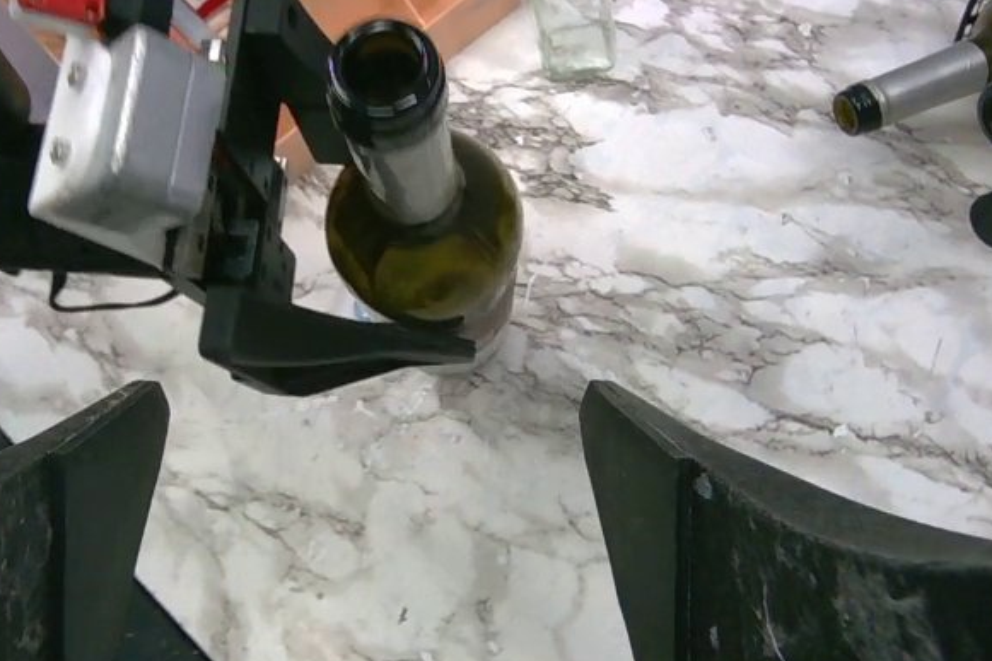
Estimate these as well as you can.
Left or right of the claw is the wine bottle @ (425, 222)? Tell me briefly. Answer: To center on the wine bottle @ (425, 222), the arm must translate right.
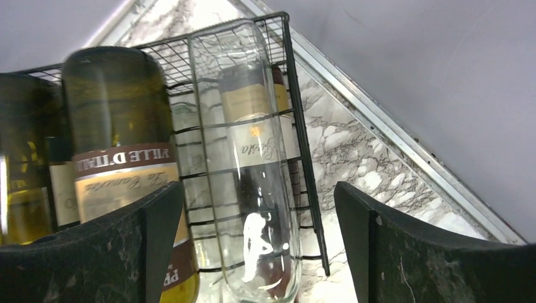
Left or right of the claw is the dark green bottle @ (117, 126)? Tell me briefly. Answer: To center on the dark green bottle @ (117, 126), the arm must translate left.
